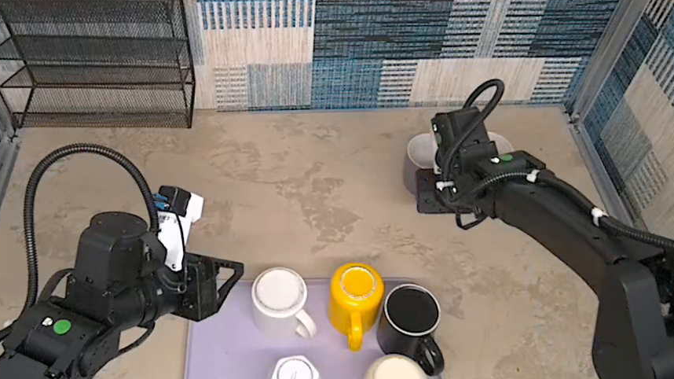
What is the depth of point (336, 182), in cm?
112.2
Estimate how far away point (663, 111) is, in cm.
101.4
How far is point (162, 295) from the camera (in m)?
0.645
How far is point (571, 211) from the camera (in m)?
0.591
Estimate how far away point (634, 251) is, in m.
0.527
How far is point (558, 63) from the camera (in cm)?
119.0
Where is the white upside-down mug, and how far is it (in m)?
(278, 296), 0.886 m
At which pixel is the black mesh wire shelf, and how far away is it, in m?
(70, 38), 1.126 m
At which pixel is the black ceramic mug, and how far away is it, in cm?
(411, 312), 84.8 cm
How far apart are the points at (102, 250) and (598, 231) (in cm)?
46.5
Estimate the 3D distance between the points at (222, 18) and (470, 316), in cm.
67.5
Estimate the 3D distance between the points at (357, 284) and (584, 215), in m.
0.365
